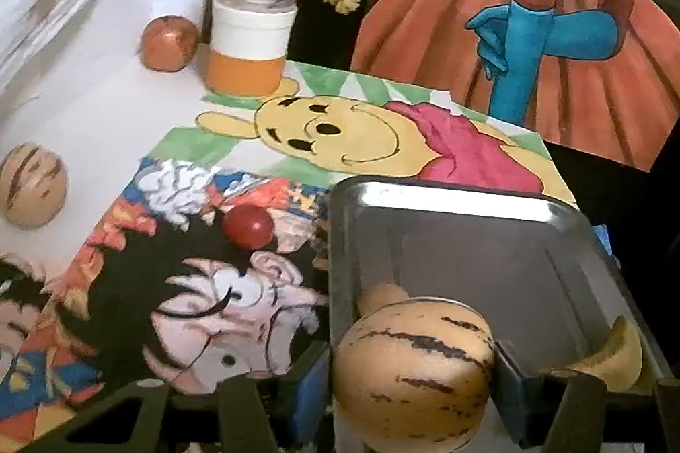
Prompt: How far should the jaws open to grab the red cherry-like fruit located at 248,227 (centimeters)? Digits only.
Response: 3

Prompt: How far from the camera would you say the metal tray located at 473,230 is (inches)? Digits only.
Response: 15

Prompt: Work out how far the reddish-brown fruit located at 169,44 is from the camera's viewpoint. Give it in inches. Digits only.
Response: 18

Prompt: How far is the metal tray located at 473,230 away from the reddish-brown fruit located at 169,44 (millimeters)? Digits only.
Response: 365

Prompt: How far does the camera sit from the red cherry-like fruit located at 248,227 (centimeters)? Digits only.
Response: 29

